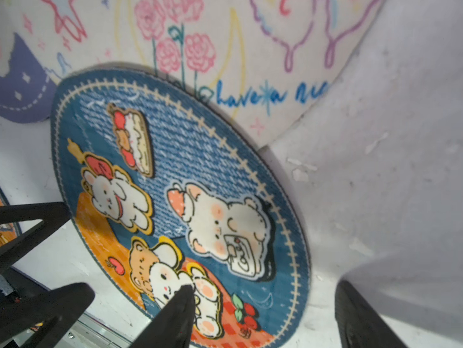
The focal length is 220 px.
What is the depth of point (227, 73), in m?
0.08
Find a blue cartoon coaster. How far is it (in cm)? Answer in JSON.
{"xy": [183, 213], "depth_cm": 11.2}
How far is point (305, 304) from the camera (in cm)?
10.7
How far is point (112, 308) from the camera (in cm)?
21.2
